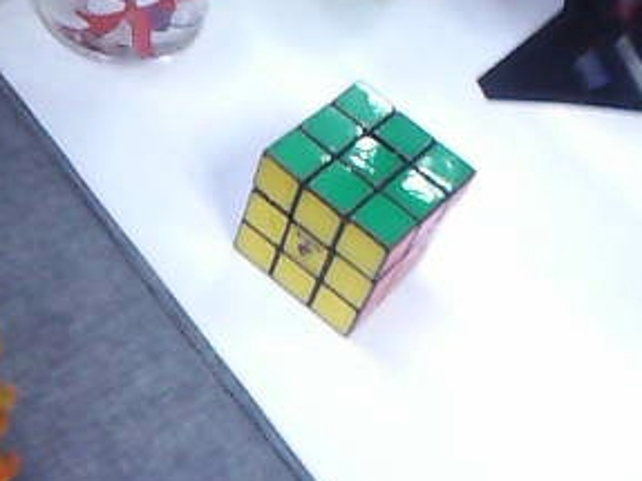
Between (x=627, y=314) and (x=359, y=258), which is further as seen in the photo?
(x=627, y=314)

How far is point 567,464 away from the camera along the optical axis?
0.368 meters

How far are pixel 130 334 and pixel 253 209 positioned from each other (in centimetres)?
6.4

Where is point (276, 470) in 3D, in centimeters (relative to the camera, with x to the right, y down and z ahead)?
(-1.4, 7.0, 31.4)

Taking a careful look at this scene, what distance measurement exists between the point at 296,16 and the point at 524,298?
0.569 ft

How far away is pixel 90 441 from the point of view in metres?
0.303

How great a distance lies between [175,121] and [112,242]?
0.086m

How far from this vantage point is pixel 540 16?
1.722 feet

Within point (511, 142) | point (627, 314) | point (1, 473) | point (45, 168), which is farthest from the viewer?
point (511, 142)

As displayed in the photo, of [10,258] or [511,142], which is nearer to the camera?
[10,258]

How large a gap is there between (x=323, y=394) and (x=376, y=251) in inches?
2.37

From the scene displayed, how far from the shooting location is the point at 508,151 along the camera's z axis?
458mm

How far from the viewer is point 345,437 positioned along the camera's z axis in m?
0.352

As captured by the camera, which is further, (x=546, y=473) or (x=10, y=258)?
(x=546, y=473)

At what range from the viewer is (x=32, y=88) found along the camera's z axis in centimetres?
40.9

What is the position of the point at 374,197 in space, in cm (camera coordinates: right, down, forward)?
(1.8, -1.4, 33.8)

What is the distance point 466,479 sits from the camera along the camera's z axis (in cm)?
35.4

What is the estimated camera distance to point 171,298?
342mm

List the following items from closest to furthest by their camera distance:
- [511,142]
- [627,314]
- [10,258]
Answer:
[10,258] → [627,314] → [511,142]

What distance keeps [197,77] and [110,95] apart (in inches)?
1.58

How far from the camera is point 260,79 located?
44.5 cm

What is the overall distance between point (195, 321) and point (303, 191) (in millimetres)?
65

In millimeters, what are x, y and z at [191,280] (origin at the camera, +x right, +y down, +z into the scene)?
(-47, 15, 373)
